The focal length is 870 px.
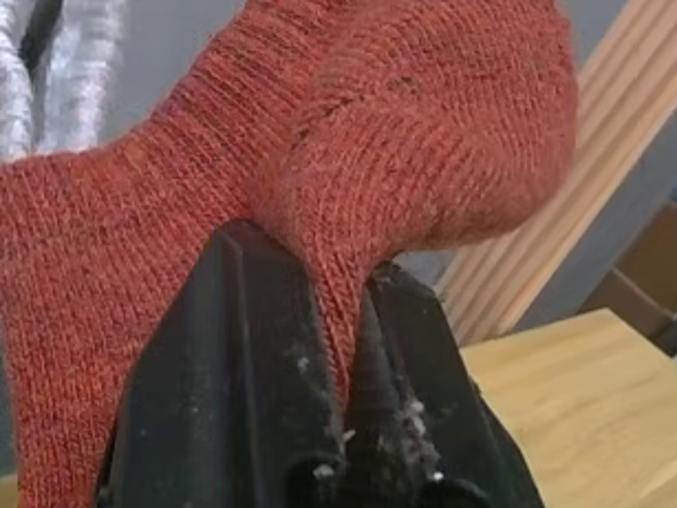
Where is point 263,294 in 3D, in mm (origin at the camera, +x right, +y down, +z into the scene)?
(-6, 3, 72)

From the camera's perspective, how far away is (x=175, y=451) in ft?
0.202

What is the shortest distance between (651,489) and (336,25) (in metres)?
0.485

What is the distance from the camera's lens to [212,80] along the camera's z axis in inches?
4.52

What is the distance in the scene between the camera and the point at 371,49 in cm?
10.4

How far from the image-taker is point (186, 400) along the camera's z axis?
65 millimetres

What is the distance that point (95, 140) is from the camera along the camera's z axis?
144mm

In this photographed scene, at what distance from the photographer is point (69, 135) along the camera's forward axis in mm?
141

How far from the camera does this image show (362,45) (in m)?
0.105

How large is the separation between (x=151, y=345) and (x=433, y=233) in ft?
0.119

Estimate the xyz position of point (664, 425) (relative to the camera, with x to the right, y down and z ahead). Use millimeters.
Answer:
(204, 108, 588)

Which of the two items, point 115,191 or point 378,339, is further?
point 115,191

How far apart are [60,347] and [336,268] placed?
3.5 cm

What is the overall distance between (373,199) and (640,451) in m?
0.519

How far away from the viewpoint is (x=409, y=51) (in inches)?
4.07

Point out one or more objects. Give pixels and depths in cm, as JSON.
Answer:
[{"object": "held rust-red sock", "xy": [389, 104], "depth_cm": 9.9}]
